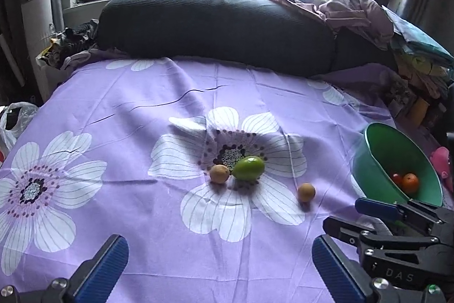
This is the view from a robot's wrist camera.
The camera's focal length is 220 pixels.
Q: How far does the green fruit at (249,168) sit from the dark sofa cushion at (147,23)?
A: 0.547 metres
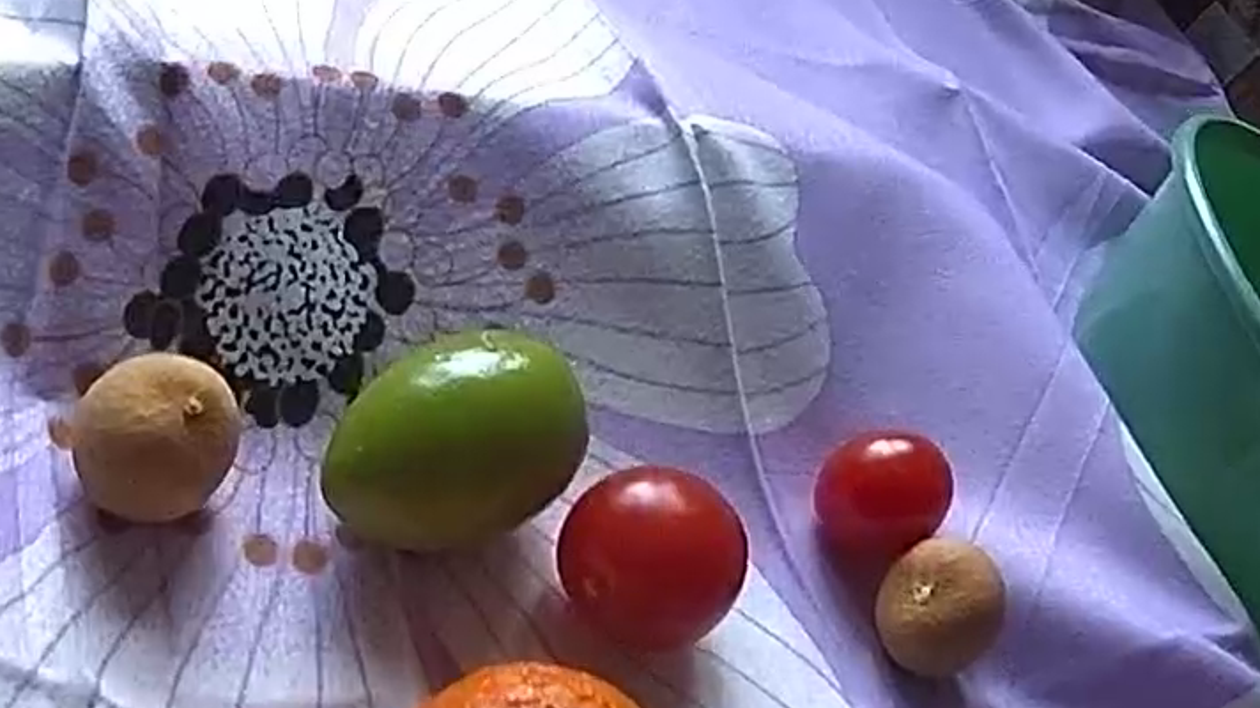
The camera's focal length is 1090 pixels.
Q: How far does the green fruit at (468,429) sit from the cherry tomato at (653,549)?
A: 0.035 metres
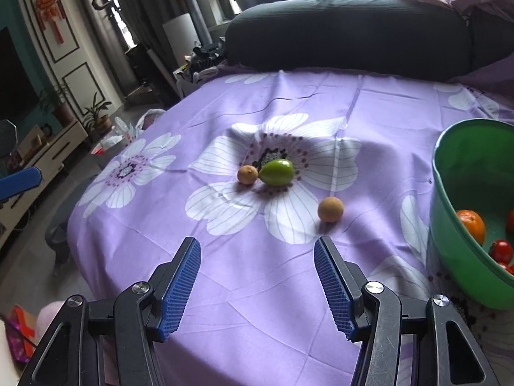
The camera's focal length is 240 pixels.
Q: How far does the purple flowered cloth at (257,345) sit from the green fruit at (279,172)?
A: 0.196 metres
